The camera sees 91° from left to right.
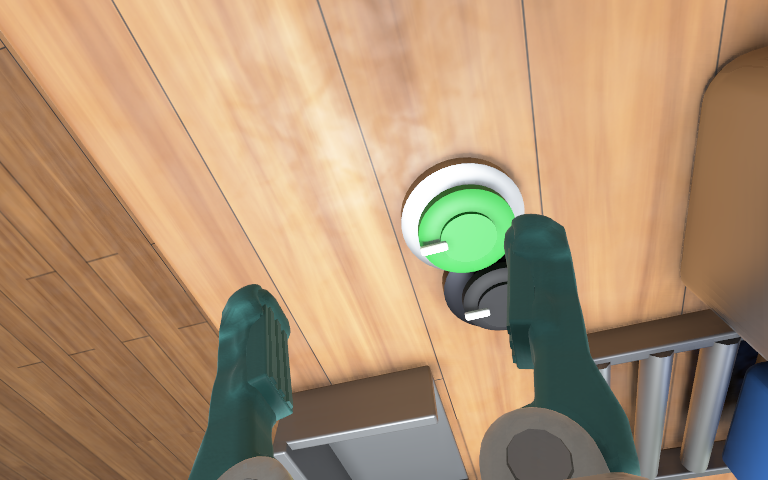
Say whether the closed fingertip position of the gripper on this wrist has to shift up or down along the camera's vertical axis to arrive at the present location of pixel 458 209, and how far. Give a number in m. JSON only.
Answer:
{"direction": "up", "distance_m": 0.035}

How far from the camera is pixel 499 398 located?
0.467m

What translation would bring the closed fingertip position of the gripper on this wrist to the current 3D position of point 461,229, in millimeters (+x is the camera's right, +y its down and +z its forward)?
(59, -20, 172)

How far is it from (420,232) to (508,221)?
0.069 meters

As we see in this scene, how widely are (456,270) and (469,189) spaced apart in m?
0.073

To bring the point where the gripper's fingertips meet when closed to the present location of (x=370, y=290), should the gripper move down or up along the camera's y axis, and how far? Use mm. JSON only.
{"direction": "down", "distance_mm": 38}

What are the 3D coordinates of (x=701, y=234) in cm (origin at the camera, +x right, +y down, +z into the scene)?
(26.8, -0.5, 31.9)

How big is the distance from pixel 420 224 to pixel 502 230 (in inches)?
2.55

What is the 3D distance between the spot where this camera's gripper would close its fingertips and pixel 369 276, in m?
0.249

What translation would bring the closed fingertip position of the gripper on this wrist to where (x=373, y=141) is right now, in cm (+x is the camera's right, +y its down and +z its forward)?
(-1.0, -9.0, 17.8)

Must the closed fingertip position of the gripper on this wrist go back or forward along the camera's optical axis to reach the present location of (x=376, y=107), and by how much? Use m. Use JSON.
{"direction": "forward", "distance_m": 0.164}

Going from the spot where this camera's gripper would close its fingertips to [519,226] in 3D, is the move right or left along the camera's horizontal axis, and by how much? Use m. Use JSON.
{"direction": "right", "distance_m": 0.035}

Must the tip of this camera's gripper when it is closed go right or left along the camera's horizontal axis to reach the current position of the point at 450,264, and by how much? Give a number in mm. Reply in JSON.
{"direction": "right", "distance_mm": 54}

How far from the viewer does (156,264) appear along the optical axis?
4.395ft

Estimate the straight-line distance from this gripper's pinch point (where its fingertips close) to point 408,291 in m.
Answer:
0.261

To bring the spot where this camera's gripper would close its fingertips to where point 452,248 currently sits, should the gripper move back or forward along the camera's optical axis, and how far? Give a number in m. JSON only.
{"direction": "forward", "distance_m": 0.181}

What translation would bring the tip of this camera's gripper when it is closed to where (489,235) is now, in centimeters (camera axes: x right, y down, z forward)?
(8.1, -1.6, 17.5)

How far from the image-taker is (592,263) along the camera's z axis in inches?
14.26

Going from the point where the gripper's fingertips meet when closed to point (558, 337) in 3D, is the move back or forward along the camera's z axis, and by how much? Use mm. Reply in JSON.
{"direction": "back", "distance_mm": 46}

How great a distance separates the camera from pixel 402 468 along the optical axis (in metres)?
0.535
